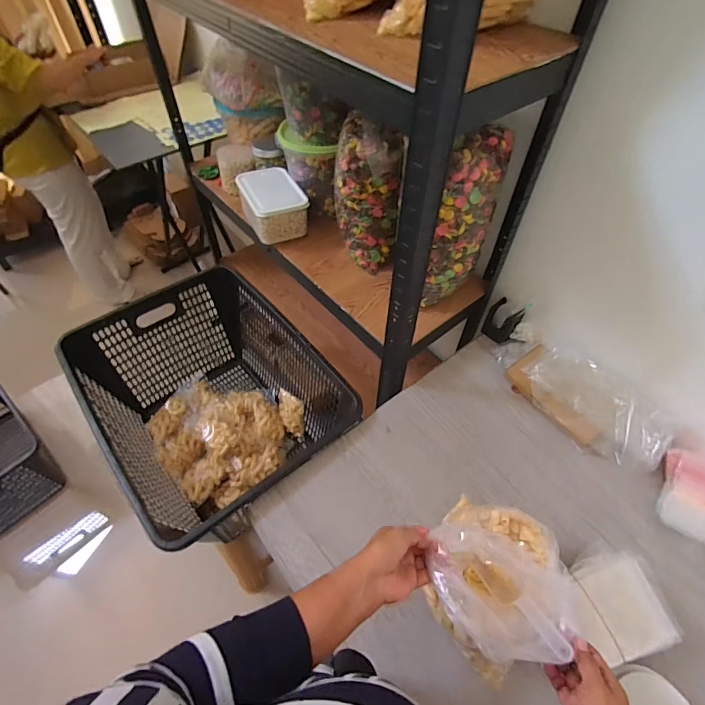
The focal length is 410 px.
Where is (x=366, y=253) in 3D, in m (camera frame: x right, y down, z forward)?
(0.031, -0.225, 0.918)

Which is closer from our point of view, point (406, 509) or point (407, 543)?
point (407, 543)

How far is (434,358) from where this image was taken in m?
1.176

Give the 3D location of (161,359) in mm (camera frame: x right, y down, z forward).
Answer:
(-518, 19, 1099)

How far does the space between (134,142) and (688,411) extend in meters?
1.477

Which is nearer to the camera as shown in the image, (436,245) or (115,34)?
(436,245)

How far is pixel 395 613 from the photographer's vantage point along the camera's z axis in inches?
24.35

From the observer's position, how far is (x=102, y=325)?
0.933 meters

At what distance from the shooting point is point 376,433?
79.8 centimetres

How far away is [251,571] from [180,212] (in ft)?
5.863

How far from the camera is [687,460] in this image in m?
0.704

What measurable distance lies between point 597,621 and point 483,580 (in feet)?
0.606

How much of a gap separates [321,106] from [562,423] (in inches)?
31.53

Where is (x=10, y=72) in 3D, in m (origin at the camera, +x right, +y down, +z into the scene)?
(-0.946, -0.776, 1.124)

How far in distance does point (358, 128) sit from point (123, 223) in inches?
79.53

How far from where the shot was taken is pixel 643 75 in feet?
1.939

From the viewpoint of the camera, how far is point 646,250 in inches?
27.40

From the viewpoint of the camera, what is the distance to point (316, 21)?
0.570 m

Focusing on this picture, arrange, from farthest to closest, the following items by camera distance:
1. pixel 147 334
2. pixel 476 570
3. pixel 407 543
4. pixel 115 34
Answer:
pixel 115 34 → pixel 147 334 → pixel 476 570 → pixel 407 543

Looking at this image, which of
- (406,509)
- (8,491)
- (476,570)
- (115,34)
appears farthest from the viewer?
(115,34)

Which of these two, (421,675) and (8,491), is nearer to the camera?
(421,675)

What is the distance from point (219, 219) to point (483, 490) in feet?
5.332

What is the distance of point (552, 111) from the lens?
0.601 m
